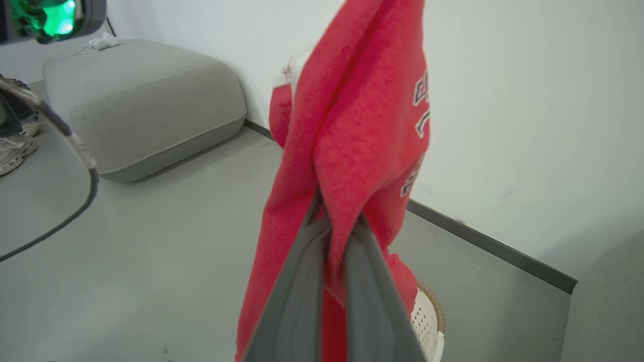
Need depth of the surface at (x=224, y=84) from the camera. about 0.659 meters
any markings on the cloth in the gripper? Yes, it has dark lettering with pale outlines.
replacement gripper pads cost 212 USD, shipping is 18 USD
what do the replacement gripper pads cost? They cost 212 USD.
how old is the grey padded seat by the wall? can't tell from a photo
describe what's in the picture A gripper is holding up a red piece of fabric over a light perforated basket on a grey floor, with grey upholstered furniture and a pale wall behind.
